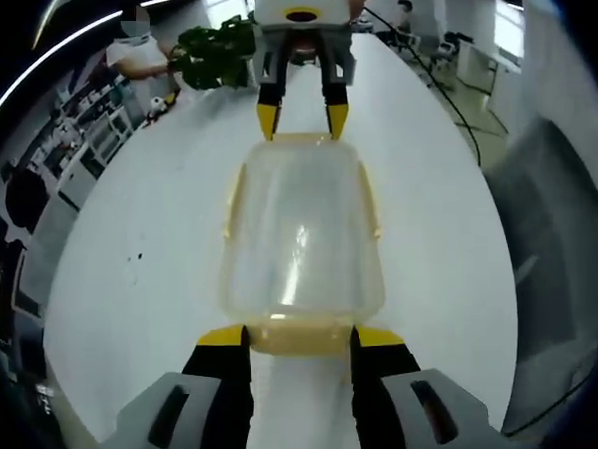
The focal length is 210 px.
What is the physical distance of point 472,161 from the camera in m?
0.28

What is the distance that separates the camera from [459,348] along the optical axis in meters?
0.15

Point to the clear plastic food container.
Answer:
[300,240]

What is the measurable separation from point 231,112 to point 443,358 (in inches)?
26.14

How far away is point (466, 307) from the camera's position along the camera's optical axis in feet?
0.57

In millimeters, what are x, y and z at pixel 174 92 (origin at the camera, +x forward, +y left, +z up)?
(649, 522, 556)

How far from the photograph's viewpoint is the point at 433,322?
0.18 metres

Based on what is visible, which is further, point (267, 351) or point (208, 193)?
point (208, 193)

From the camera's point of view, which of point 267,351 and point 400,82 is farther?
point 400,82

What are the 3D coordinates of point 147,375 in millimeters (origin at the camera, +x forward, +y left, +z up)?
(184, 218, -215)

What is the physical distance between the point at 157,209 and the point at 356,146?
1.276 feet

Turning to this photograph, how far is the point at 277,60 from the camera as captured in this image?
6.22 inches

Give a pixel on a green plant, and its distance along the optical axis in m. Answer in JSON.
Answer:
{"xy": [215, 54], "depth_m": 0.386}

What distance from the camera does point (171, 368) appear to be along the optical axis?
19.1 centimetres

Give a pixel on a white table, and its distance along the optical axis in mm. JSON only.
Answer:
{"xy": [145, 246], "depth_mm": 305}

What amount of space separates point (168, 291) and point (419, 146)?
47.0 cm

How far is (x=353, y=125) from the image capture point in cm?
37.2

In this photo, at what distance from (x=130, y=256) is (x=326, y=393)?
386 millimetres

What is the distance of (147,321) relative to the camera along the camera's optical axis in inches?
9.08

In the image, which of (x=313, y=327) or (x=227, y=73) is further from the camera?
(x=227, y=73)
